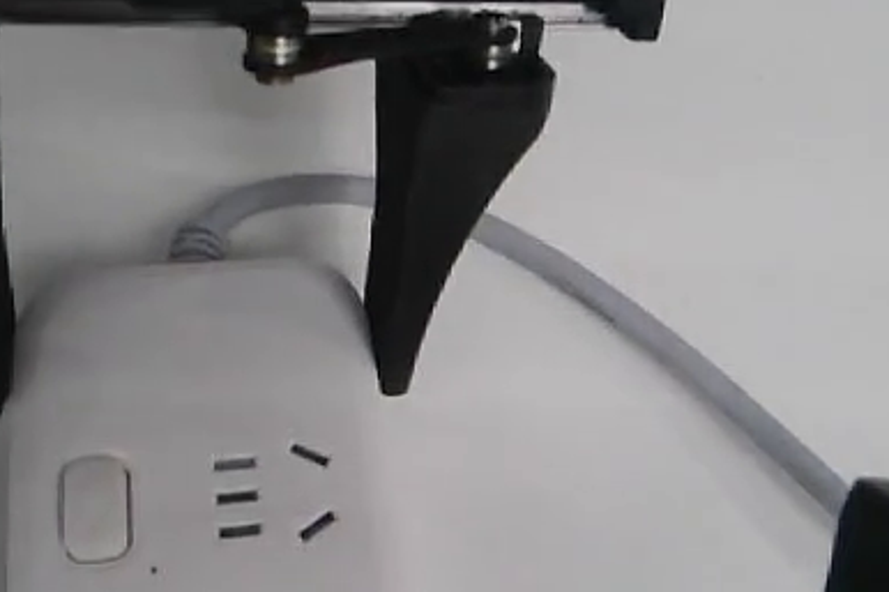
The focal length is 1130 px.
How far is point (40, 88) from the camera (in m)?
0.28
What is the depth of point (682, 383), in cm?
26.9
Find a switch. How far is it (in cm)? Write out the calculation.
Location: (93, 482)
Edge pixels: (95, 457), (95, 563)
Size in pixels = 563 − 457 = 106 px
Real size ≈ 2.0 cm
Distance from the camera = focal length × real size ÷ size in pixels = 1130 × 2.0 ÷ 106 = 21.3 cm
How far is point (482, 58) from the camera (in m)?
0.19
